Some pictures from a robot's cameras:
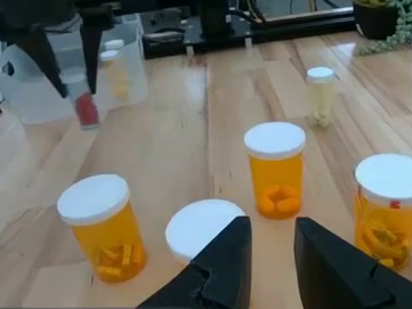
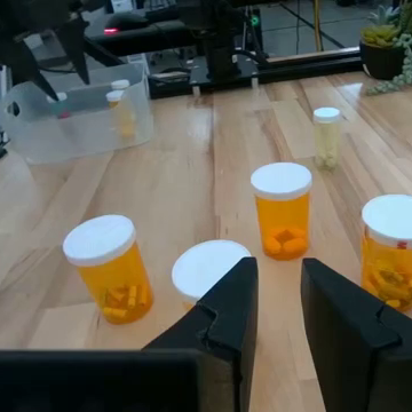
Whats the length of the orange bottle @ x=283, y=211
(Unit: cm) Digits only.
7.7
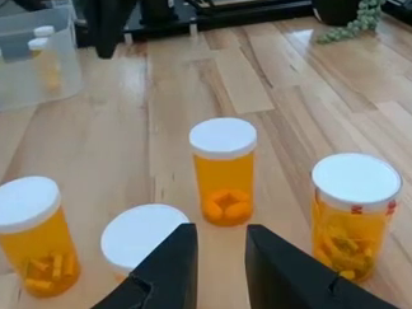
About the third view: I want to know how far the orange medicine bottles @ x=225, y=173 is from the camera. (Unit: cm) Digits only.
27.1
